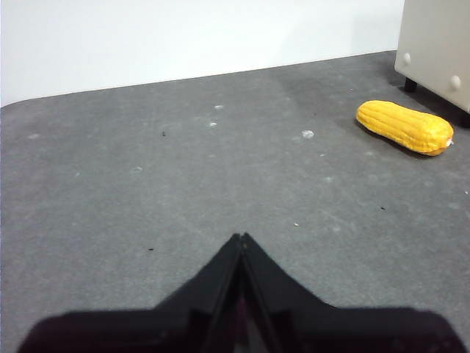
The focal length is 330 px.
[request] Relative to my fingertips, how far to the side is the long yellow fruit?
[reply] Right 198 mm.
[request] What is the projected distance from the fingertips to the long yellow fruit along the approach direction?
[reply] 255 mm.
